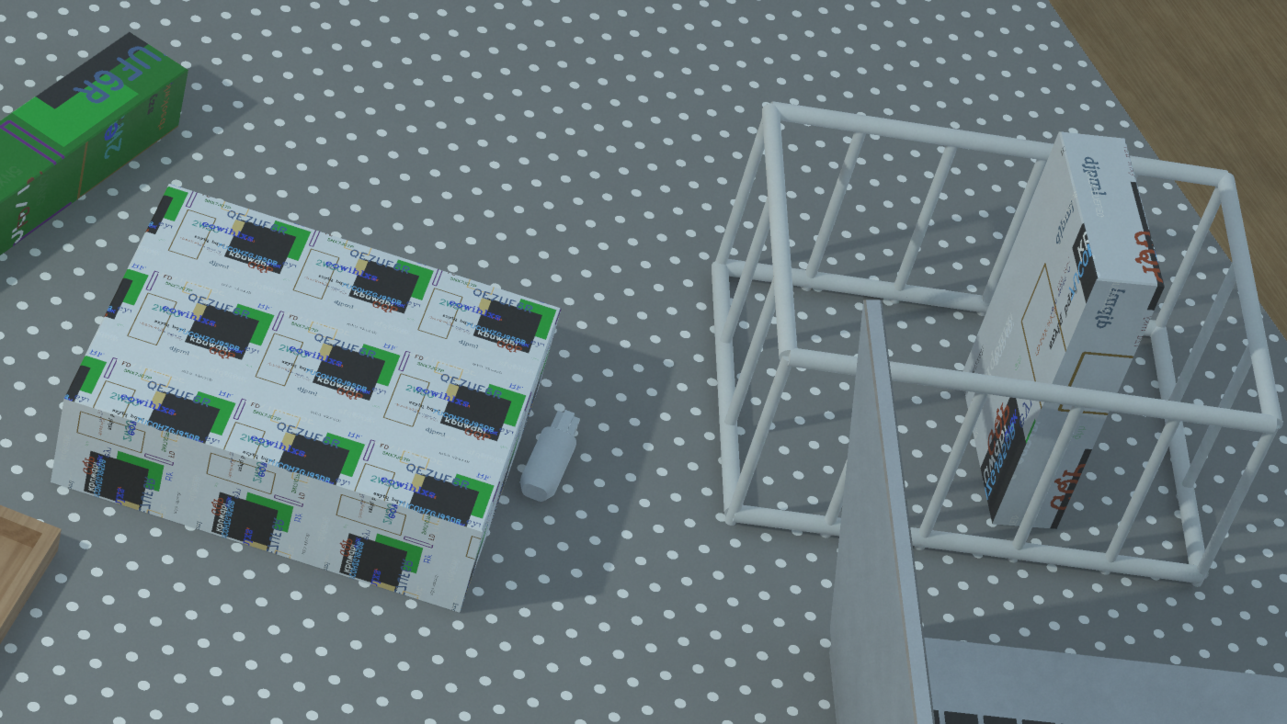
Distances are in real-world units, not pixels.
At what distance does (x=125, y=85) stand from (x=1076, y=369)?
0.498 metres

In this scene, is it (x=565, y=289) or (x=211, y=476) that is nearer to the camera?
(x=211, y=476)

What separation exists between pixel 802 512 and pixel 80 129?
1.327 feet

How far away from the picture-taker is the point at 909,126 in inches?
73.40

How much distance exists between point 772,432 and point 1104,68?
69.92 inches

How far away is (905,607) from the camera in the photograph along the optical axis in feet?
4.885

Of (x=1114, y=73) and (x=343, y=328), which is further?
(x=1114, y=73)

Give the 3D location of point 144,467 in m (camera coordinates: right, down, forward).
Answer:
(-0.229, 0.048, 1.715)

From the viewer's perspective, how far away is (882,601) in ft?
5.098

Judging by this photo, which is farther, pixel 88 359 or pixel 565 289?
pixel 565 289

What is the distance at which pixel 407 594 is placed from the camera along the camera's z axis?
1.735 metres

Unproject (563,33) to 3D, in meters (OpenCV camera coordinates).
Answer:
(-0.044, -0.180, 2.045)

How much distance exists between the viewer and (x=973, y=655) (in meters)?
1.772

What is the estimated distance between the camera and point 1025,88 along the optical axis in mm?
2100

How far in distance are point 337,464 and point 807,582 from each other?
24.5 centimetres

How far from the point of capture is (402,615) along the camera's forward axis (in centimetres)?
172.7

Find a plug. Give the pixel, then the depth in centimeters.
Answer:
(550, 458), 180.0 centimeters

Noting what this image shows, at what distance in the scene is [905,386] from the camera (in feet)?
6.262
